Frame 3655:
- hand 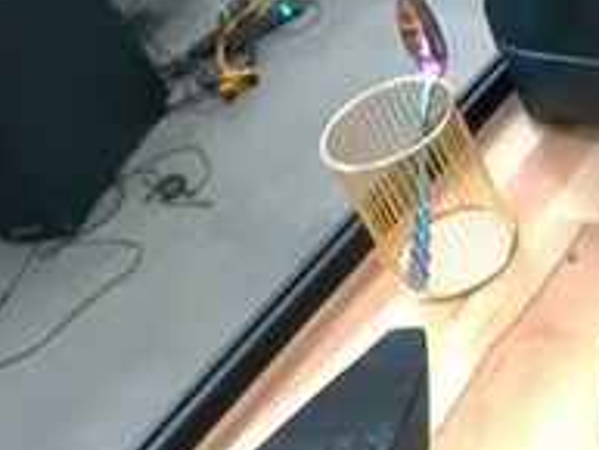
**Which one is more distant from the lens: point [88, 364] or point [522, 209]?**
point [88, 364]

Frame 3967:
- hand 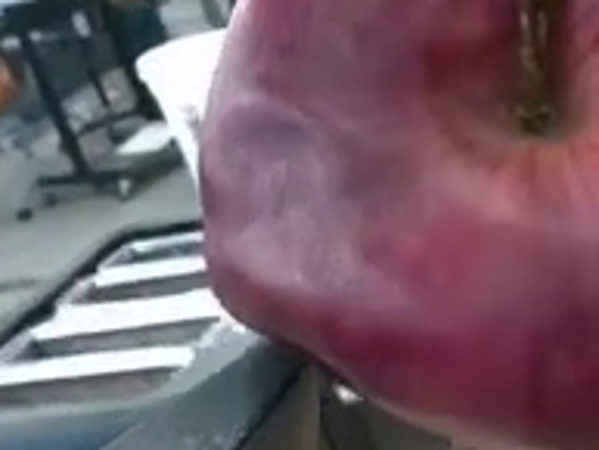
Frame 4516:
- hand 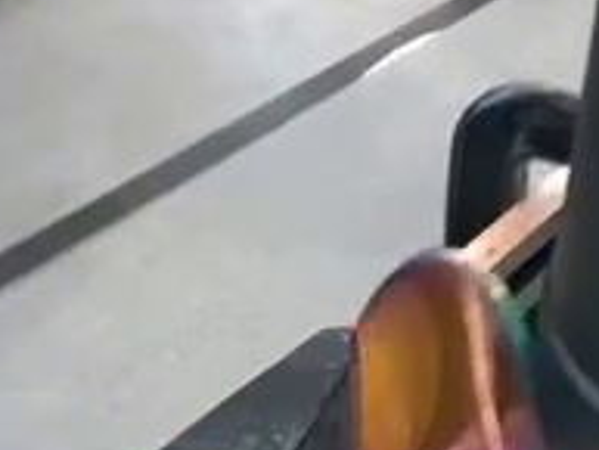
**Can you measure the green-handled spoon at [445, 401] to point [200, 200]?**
roughly 1.57m

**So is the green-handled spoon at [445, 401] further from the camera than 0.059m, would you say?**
yep

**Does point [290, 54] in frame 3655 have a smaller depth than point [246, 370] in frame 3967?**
nope

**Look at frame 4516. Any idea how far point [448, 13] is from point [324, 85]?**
roughly 0.36m

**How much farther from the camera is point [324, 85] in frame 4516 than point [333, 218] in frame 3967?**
1.80m

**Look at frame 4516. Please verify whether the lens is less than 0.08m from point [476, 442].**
nope

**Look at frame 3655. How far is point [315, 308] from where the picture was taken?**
roughly 0.62m

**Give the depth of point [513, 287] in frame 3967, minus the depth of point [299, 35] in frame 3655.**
-2.87m

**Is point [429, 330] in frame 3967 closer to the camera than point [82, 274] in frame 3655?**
yep

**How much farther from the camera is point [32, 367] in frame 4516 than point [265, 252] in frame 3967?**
1.34m

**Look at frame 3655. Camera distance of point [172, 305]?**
roughly 2.23m

